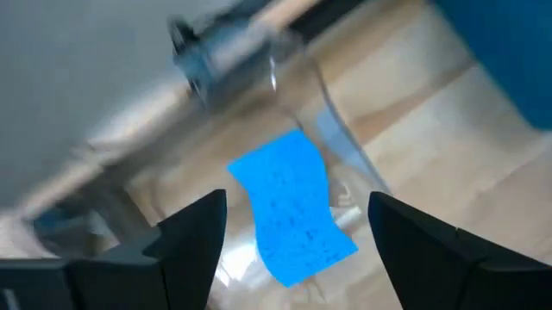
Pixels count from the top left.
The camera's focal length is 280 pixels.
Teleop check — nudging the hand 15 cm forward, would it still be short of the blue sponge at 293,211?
No.

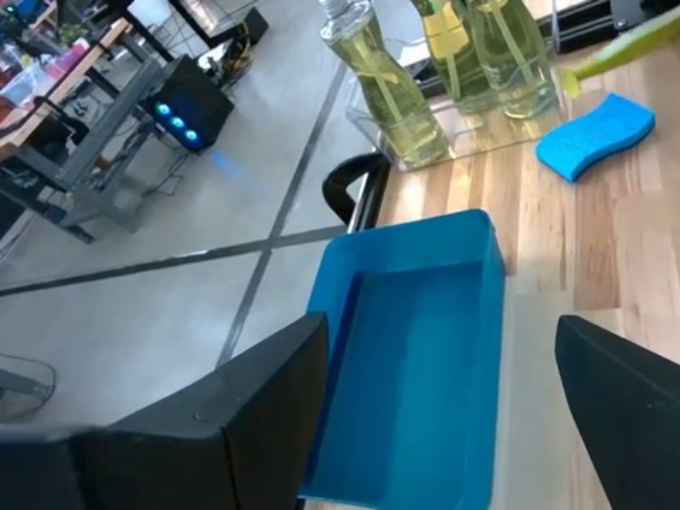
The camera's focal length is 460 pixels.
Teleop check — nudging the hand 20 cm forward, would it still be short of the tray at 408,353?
Yes.

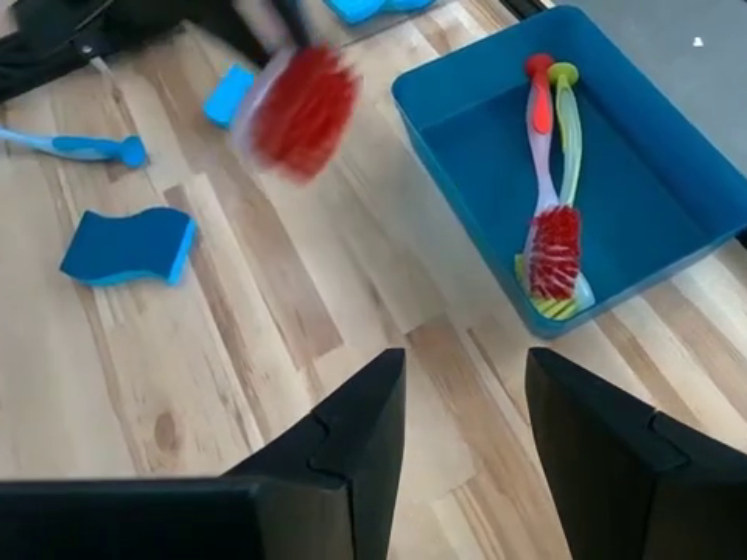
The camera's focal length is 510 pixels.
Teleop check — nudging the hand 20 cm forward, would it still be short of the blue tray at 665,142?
Yes.

